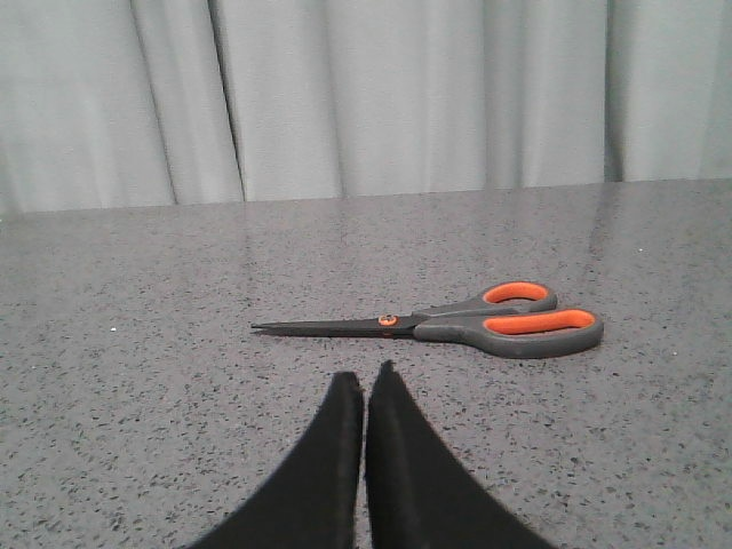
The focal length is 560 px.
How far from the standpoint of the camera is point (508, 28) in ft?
1.887

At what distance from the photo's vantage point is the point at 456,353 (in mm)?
310

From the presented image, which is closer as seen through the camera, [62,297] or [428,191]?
[62,297]

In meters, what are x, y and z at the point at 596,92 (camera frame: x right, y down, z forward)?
(0.241, -0.168, 0.597)

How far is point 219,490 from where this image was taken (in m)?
0.223

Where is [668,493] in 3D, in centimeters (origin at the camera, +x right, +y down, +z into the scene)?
(11.3, 9.1, 21.4)

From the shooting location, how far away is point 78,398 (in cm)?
28.3

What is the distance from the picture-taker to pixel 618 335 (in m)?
0.323

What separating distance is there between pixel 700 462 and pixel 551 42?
0.441 metres

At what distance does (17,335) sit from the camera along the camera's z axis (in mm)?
346

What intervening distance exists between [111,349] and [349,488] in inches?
11.54

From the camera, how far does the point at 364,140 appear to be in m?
0.618

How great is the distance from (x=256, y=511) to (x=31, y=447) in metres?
0.234

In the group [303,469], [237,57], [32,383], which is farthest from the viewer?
[237,57]

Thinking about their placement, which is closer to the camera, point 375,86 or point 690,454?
point 690,454

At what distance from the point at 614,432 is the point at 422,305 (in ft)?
0.474

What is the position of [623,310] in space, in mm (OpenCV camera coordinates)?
(158, 36, 350)

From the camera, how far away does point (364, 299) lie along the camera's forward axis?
377 millimetres

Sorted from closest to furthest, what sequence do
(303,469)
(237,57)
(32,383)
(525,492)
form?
(303,469), (525,492), (32,383), (237,57)

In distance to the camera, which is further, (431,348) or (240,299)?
(240,299)

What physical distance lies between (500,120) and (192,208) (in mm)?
340

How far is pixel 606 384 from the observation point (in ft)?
0.916

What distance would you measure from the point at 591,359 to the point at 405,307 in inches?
4.56
